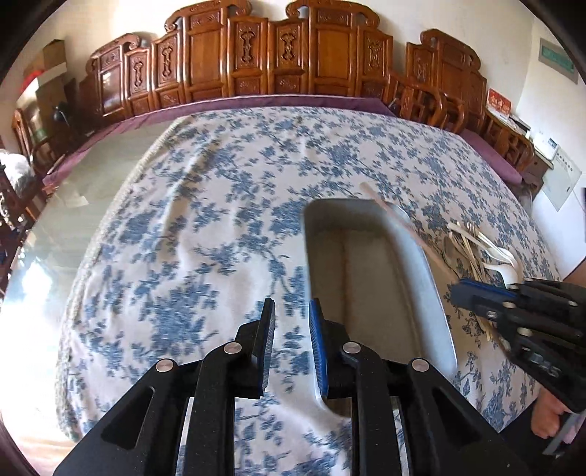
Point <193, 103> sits ninety-seven centimetres from the camera.
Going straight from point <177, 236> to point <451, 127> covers one hundred eight centimetres.
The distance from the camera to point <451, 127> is sixty-nine centimetres.
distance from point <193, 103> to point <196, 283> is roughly one hundred twenty-one centimetres
